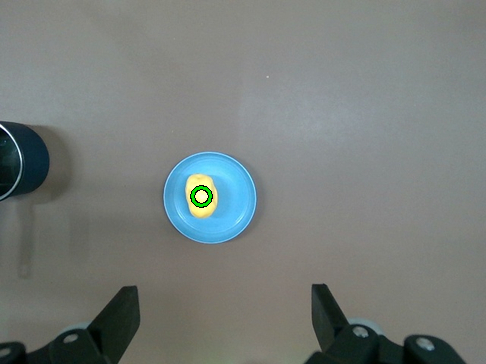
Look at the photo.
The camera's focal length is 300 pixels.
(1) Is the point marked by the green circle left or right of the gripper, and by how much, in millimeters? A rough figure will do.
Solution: left 72
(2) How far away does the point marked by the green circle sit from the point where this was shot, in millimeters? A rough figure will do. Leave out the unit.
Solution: 589
